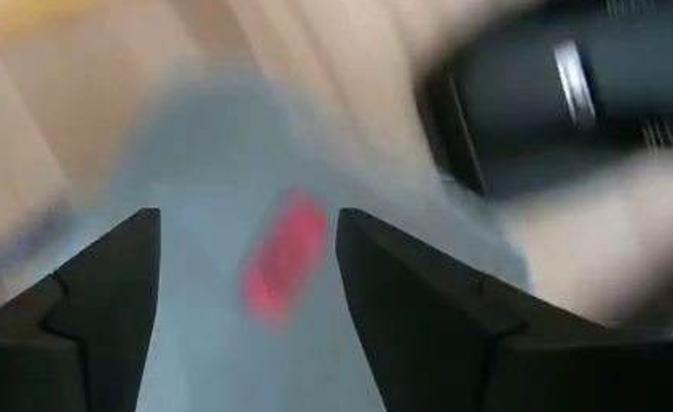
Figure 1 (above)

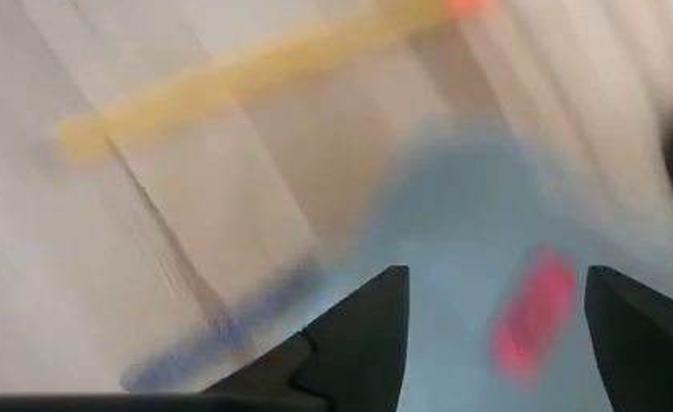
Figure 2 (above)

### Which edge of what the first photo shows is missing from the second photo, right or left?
Right.

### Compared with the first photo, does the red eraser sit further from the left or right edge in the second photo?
Left.

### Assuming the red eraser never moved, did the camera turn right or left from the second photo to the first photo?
Right.

